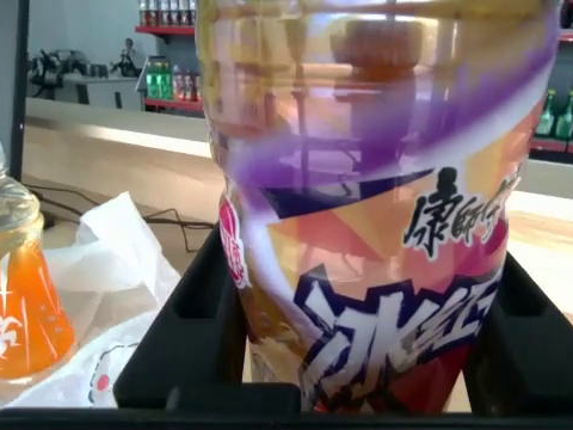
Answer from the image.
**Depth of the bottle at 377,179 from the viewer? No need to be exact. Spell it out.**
Six centimetres.

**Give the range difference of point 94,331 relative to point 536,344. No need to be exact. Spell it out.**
Thirty-three centimetres.

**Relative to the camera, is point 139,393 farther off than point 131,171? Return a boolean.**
False

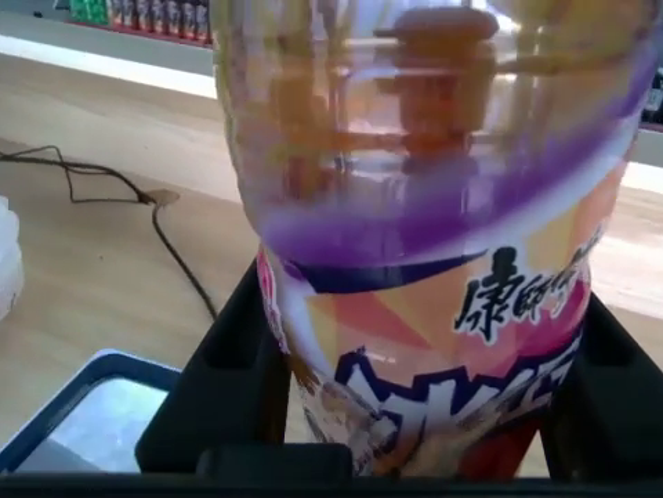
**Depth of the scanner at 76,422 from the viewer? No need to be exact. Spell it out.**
Twenty-two centimetres.

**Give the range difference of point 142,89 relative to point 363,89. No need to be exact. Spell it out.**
Fifty centimetres.

